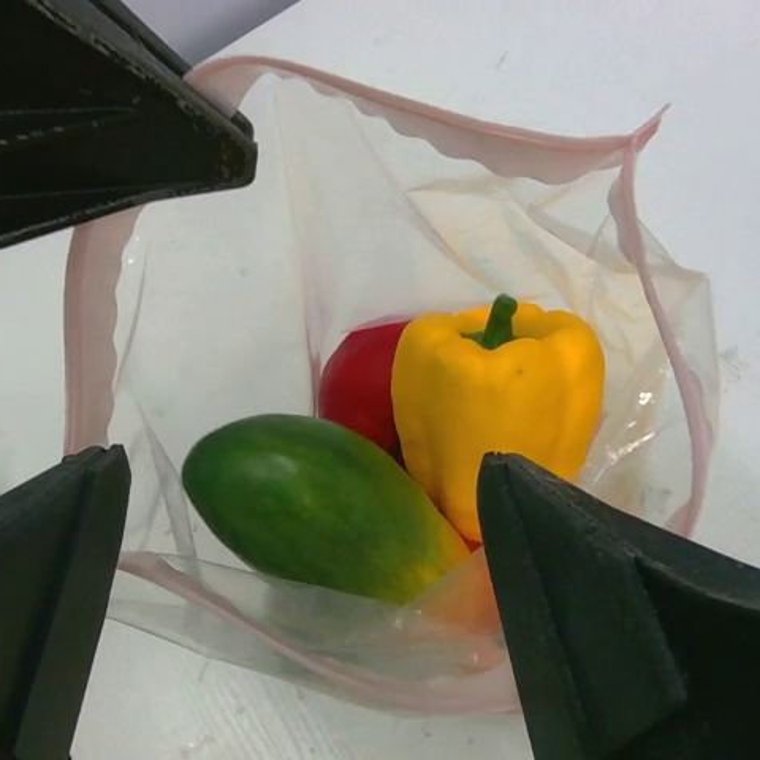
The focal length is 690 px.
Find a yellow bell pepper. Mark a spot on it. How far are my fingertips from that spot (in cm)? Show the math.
Where the fingertips would meet: pixel (300, 463), depth ≈ 14.9 cm
Yellow bell pepper: pixel (499, 364), depth ≈ 22.3 cm
Forward = object depth − fingertip depth = 22.3 − 14.9 = 7.4 cm
Right of the fingertips ≈ 6.3 cm
Down from the fingertips ≈ -2.3 cm
Total distance = √(forward² + right² + down²) = √(7.4² + 6.3² + (-2.3)²) = 10.0 cm
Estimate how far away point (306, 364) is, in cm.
45.8
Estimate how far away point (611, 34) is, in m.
0.529
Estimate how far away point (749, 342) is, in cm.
40.2
